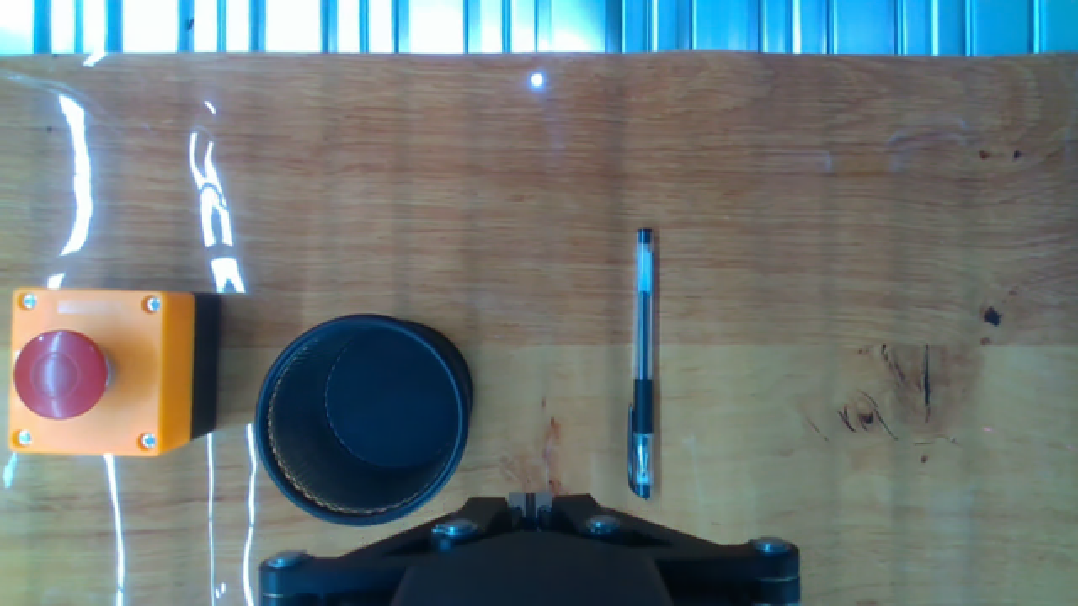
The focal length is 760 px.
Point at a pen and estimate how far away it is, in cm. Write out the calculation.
Pixel: (642, 478)
Edge pixels: (640, 229), (640, 495)
Apparent size = 495 − 229 = 266 px
Actual size ≈ 14.3 cm
Depth = focal length × actual size / apparent size = 760 × 14.3 / 266 = 40.9 cm
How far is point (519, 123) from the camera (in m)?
0.412
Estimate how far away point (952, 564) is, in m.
0.414
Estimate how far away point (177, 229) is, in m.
0.409
